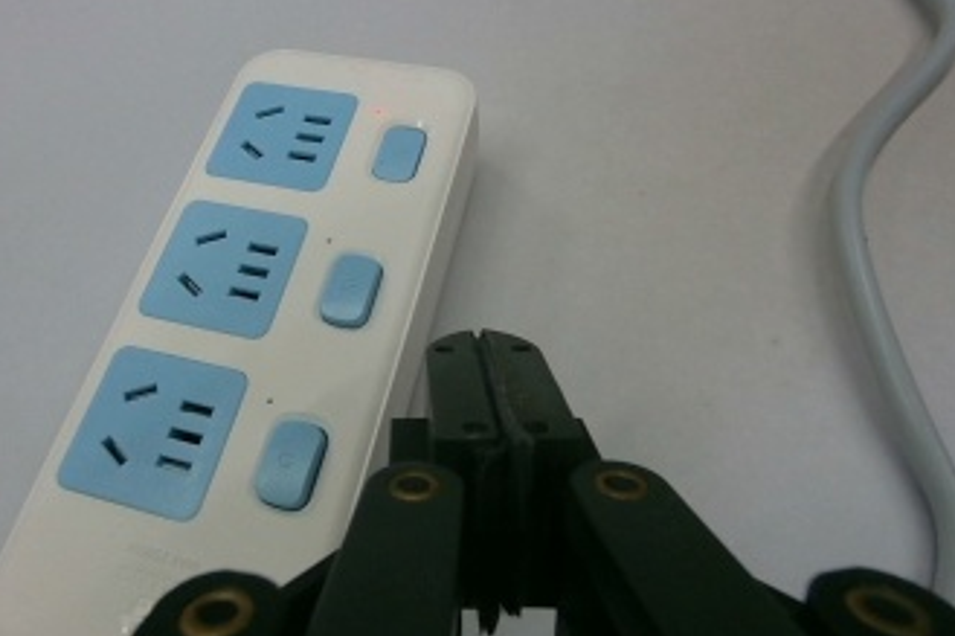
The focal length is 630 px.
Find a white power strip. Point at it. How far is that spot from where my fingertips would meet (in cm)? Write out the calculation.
Where the fingertips would meet: pixel (480, 382), depth ≈ 11.4 cm
White power strip: pixel (219, 448), depth ≈ 13.5 cm
Ahead = object depth - fingertip depth = 13.5 - 11.4 = 2.1 cm
Right of the fingertips ≈ -5.4 cm
Down from the fingertips ≈ 1.6 cm
Total distance = sqrt(ahead^2 + right^2 + down^2) = sqrt(2.1^2 + (-5.4)^2 + 1.6^2) = 6.0 cm
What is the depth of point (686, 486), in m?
0.154
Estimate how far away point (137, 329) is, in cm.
14.9
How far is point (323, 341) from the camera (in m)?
0.143
